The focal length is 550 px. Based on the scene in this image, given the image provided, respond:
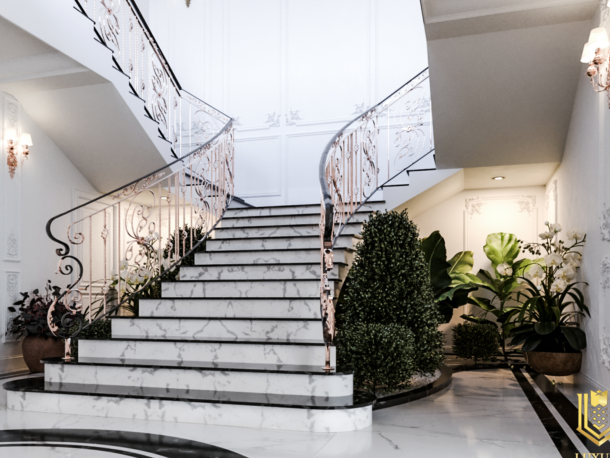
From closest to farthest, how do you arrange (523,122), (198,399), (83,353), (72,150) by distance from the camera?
(198,399) < (83,353) < (523,122) < (72,150)

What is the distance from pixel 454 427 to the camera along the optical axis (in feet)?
11.1

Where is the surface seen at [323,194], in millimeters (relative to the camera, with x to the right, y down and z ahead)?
(132, -239, 3866)

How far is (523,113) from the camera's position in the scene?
5.42 meters

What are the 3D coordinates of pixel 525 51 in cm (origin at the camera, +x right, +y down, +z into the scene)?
(184, -148, 461)

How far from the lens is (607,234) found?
3960 millimetres

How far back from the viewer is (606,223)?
3963 mm

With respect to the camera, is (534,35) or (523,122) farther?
(523,122)

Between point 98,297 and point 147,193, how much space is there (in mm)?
1610

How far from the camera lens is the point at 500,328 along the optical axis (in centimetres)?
728

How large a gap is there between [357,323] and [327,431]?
1035 mm

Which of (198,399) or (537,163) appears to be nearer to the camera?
(198,399)

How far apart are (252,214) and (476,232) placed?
3199 mm

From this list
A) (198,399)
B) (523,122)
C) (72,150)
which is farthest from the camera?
(72,150)

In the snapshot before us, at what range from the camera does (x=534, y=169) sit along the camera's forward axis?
22.0 ft

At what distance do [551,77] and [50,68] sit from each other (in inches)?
183

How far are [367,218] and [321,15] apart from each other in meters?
3.64

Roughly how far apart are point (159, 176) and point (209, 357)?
3.09 metres

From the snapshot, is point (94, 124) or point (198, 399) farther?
point (94, 124)

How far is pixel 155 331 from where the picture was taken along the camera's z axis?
4307mm

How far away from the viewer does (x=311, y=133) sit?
7.94 m

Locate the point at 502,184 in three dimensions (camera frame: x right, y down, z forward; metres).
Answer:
(2.65, -0.60, 7.44)

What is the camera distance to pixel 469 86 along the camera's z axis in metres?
5.08
